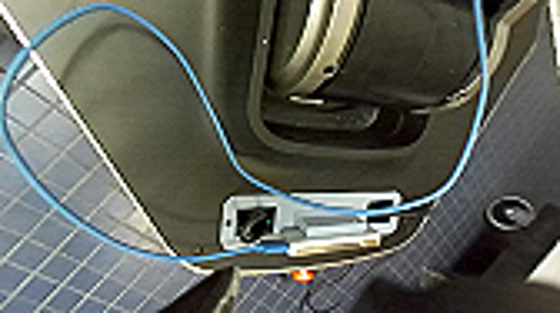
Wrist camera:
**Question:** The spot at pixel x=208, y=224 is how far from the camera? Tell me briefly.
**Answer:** Its depth is about 0.274 metres.

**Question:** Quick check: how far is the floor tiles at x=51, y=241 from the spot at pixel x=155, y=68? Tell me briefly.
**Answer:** That's roughly 0.496 metres.

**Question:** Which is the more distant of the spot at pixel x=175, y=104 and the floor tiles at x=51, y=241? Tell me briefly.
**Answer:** The floor tiles at x=51, y=241 is farther.

